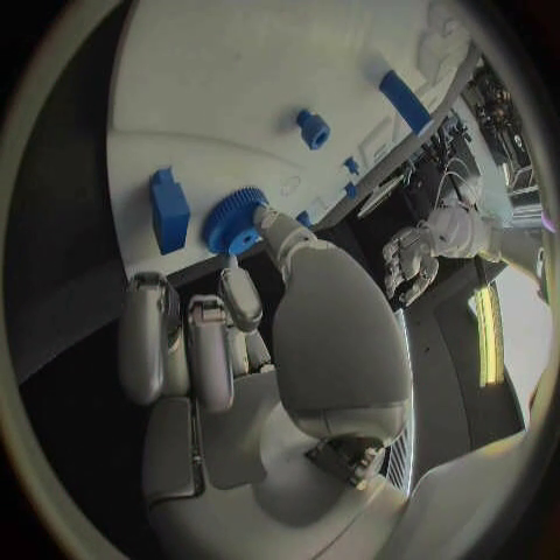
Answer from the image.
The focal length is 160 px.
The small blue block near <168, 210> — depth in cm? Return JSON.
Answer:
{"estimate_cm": 5.3}
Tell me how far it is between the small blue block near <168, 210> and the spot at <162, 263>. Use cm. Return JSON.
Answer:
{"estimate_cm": 8.8}
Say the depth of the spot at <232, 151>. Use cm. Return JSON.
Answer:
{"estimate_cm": 7.7}
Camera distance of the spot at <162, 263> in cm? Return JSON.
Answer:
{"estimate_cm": 11.9}
